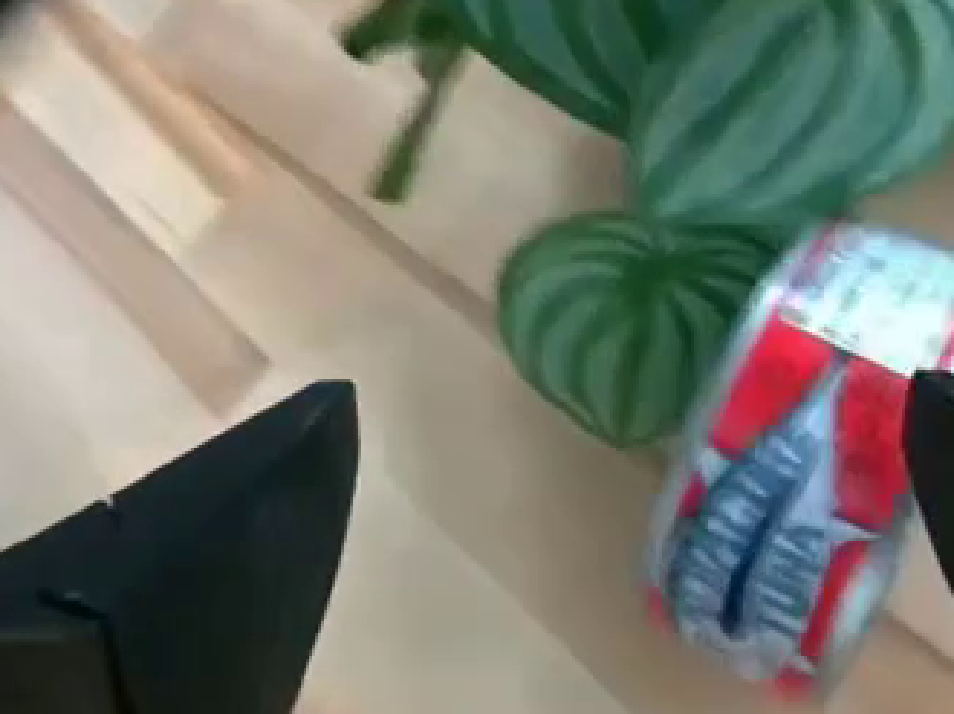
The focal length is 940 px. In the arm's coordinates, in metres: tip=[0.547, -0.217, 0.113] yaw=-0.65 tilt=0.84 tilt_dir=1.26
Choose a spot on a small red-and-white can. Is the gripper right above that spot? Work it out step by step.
Small red-and-white can: at (819, 463)
Going straight down, the gripper lands at: (717, 487)
Error right in the picture ≈ 0.015 m
Error up in the picture ≈ 0.001 m
Picture right, in the arm's axes = (cos(yaw), sin(yaw)) = (cos(-0.65), sin(-0.65)) = (0.796, -0.605)
Picture up, in the arm's axes = (-sin(yaw), cos(yaw)) = (0.605, 0.796)
Move = error right × picture right + error up × picture up = 0.015 × (0.796, -0.605) + 0.001 × (0.605, 0.796) = (0.013, -0.008) m
Goal = tip + move = (0.547, -0.217) + (0.013, -0.008) = (0.560, -0.225) m
Distance to move = √(0.013² + (-0.008)²) = 0.015 m
Lined up (within 0.02 m)? 0.015 < 0.02, so yes
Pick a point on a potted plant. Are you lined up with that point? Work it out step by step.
Potted plant: at (805, 15)
Going straight down, the gripper lands at: (717, 487)
Error right in the picture ≈ 0.021 m
Error up in the picture ≈ 0.073 m
Picture right, in the arm's axes = (cos(yaw), sin(yaw)) = (cos(-0.65), sin(-0.65)) = (0.796, -0.605)
Picture up, in the arm's axes = (-sin(yaw), cos(yaw)) = (0.605, 0.796)
Move = error right × picture right + error up × picture up = 0.021 × (0.796, -0.605) + 0.073 × (0.605, 0.796) = (0.061, 0.045) m
Goal = tip + move = (0.547, -0.217) + (0.061, 0.045) = (0.608, -0.172) m
Distance to move = √(0.061² + 0.045²) = 0.076 m
Lined up (within 0.02 m)? 0.076 ≥ 0.02, so no
